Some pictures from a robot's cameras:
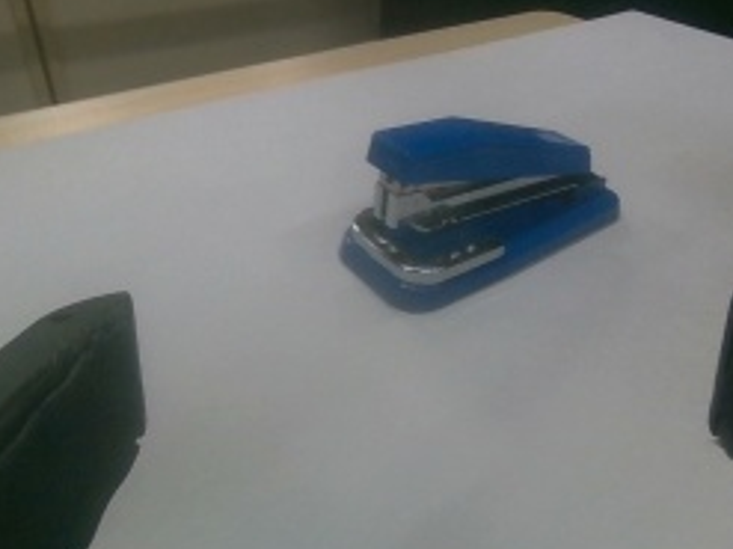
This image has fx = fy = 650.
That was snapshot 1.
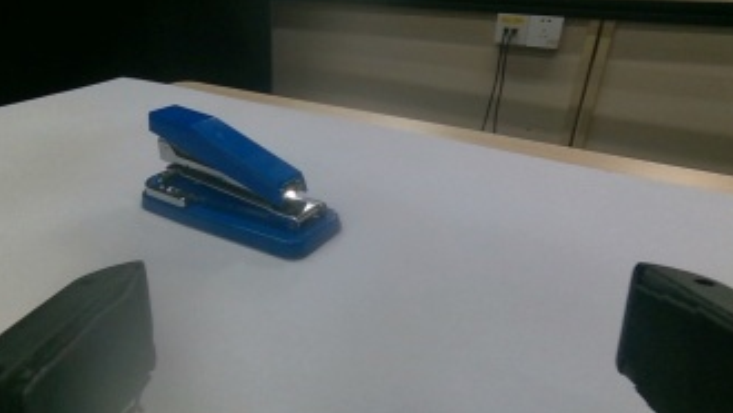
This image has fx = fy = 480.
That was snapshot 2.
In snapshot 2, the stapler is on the left.
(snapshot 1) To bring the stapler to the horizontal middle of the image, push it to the left.
